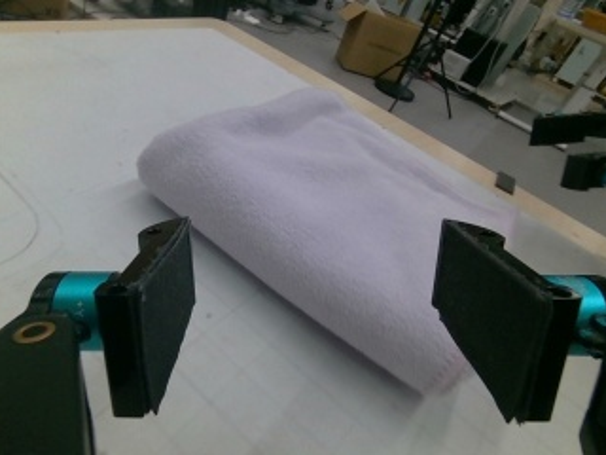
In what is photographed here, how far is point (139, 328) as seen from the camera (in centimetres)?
6.5

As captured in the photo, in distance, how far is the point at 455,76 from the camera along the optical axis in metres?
3.010

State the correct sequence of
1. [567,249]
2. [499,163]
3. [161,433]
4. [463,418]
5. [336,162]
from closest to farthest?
1. [161,433]
2. [463,418]
3. [336,162]
4. [567,249]
5. [499,163]

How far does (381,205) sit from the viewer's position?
0.784 ft

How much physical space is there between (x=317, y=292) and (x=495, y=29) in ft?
11.218

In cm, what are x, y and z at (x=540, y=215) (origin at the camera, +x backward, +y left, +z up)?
(-43.4, -24.1, 1.3)

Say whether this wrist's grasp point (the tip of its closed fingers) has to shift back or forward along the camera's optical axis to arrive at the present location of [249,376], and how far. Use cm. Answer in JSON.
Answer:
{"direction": "forward", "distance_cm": 5.4}

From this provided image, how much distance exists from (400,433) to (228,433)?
73 millimetres

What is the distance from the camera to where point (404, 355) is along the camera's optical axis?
0.553 feet

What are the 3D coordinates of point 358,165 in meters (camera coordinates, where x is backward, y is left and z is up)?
(-0.264, -0.035, 0.039)

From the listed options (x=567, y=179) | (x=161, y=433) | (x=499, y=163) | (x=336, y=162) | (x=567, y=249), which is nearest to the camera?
(x=161, y=433)

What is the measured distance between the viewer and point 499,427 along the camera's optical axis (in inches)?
7.65

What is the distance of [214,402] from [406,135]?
1.283 feet

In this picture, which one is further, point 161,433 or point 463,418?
point 463,418

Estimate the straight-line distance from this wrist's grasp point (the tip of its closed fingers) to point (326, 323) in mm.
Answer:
79

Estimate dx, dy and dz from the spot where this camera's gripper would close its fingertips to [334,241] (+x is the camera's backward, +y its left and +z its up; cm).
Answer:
(-8.1, -1.2, 0.0)

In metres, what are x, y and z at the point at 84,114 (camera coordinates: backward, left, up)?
(-0.266, 0.148, 0.076)

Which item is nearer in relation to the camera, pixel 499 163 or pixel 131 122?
pixel 131 122

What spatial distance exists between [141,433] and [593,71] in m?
3.478

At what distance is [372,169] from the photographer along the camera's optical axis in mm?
268

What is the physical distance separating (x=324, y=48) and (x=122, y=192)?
2.966m

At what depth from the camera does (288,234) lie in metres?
0.189

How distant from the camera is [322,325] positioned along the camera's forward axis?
0.185 meters

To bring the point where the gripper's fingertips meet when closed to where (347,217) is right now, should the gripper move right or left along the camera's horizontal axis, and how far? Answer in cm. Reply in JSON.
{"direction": "right", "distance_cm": 2.1}

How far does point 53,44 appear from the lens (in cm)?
32.7

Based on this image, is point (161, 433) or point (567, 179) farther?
point (567, 179)

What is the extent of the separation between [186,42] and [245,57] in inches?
2.57
